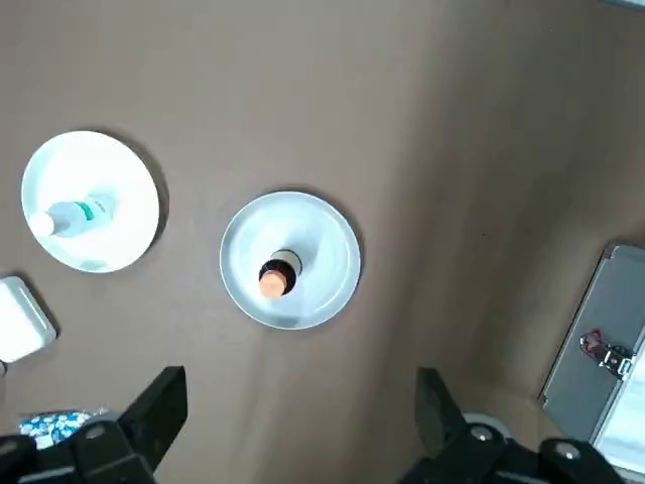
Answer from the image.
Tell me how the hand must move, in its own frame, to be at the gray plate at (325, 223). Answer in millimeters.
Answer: Go 3 millimeters to the right, 37 millimeters up and 363 millimeters forward.
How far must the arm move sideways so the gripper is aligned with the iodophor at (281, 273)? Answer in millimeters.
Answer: Around 44 millimeters to the left.
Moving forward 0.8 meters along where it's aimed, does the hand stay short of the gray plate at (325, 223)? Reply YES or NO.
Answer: NO
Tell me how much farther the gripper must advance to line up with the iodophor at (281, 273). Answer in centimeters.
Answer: 28.2 centimeters from the fingertips.
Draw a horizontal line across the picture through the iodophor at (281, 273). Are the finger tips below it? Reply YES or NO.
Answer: YES.
